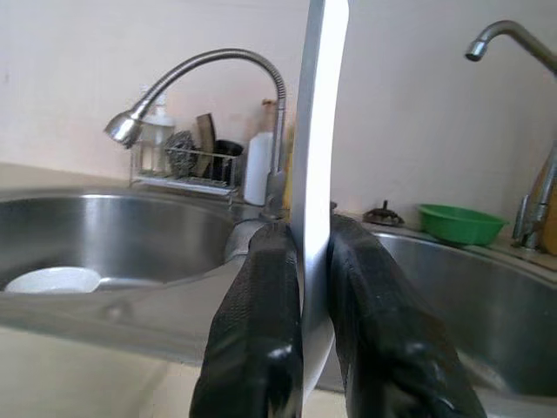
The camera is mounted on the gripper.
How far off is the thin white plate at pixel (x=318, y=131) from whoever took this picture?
Roughly 8.4 cm.
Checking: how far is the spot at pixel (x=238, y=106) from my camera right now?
I'd say 69.3 cm.
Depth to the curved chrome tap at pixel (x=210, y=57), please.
Estimated at 50.3 cm.
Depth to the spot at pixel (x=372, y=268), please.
Around 6.8 cm.
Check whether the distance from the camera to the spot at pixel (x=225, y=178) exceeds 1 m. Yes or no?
No
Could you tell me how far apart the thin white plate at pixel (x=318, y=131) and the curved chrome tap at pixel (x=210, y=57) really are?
Best guess: 47.4 cm.
